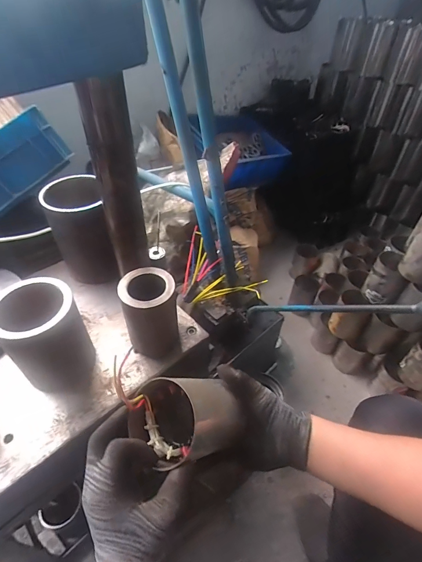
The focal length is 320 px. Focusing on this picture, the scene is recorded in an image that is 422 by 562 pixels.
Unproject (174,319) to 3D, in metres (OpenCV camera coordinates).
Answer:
(-0.065, 0.068, 0.565)

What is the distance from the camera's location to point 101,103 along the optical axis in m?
0.421

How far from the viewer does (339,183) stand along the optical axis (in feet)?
4.682

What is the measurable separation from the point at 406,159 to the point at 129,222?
1.244 m

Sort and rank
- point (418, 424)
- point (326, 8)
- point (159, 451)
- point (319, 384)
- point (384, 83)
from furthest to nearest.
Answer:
point (326, 8) → point (384, 83) → point (319, 384) → point (418, 424) → point (159, 451)

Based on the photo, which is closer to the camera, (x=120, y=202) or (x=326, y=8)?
(x=120, y=202)

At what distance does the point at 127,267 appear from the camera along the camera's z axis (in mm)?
604

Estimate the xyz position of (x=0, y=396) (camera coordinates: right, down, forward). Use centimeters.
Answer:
(-34.3, 18.8, 52.5)

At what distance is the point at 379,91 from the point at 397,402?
50.61 inches

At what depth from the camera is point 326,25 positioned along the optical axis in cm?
144.5

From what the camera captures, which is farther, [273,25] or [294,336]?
[273,25]

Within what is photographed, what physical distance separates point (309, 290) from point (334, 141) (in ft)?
2.085

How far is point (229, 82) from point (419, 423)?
53.66 inches

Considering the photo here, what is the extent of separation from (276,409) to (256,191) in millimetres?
1097

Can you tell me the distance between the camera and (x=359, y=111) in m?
1.344

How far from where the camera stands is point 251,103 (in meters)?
1.449

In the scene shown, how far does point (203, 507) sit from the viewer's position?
0.777 meters

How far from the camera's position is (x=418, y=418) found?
17.26 inches

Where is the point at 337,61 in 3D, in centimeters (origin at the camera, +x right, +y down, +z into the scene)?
(52.1, -90.6, 133.1)

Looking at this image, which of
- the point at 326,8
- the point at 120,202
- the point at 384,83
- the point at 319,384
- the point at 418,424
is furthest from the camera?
the point at 326,8

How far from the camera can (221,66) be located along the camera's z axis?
1.260 meters

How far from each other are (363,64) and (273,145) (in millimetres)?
449

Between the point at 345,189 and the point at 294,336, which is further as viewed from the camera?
the point at 345,189
